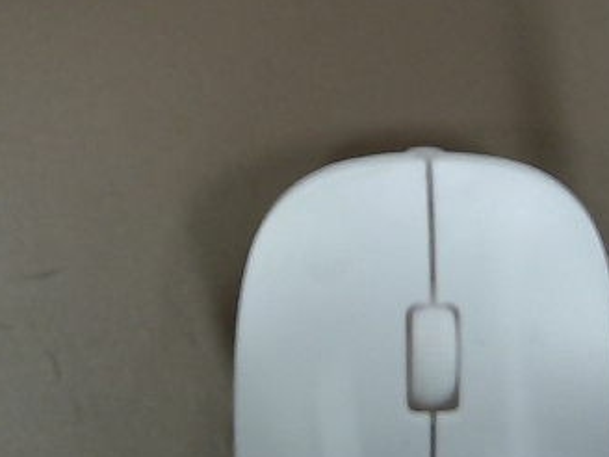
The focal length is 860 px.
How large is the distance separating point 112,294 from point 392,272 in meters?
0.049

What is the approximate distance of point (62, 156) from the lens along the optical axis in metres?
0.138

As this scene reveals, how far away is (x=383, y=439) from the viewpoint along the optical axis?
0.126m

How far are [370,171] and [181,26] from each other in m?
0.036

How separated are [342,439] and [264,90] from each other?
0.175 feet

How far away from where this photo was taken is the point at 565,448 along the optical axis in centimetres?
12.7

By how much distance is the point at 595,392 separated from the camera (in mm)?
125

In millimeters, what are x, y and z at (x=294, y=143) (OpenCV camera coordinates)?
(-2, -13, 135)

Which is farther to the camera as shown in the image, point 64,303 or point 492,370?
point 64,303

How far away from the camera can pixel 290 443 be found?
5.02 inches

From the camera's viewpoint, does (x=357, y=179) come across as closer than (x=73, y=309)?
Yes

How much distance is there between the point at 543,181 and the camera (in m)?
0.123

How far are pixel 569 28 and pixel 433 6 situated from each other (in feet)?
0.070

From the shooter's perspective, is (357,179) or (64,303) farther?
(64,303)

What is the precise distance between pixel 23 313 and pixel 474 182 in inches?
3.02

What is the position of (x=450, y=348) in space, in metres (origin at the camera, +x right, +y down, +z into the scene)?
(0.021, 0.017, 0.123)

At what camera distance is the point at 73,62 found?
133 mm

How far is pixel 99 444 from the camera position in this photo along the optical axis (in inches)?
6.12

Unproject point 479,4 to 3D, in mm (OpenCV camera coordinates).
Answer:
(26, -34, 127)

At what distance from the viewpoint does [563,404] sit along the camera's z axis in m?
0.125

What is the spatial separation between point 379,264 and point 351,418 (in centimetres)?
2.3
